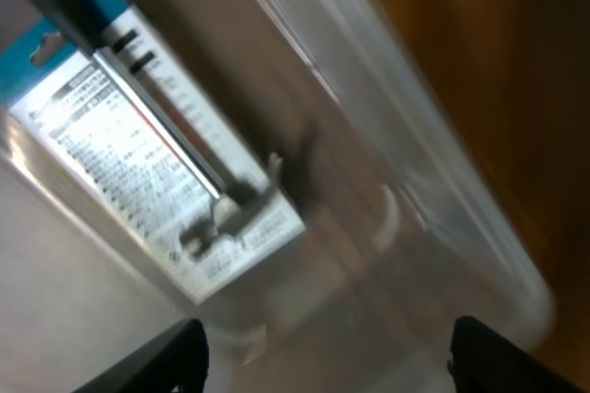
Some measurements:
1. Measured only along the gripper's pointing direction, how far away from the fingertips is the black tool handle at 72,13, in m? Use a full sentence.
For the fingertips to be even with the black tool handle at 72,13, the arm must advance 0.110 m.
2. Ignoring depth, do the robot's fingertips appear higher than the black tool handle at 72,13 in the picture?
No.
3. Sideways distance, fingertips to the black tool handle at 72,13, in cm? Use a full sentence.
The lateral shift required before the jaws line up with the black tool handle at 72,13 is 10.8 cm to the left.
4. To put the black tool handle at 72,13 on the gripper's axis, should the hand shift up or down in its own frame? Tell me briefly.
The gripper should go up.
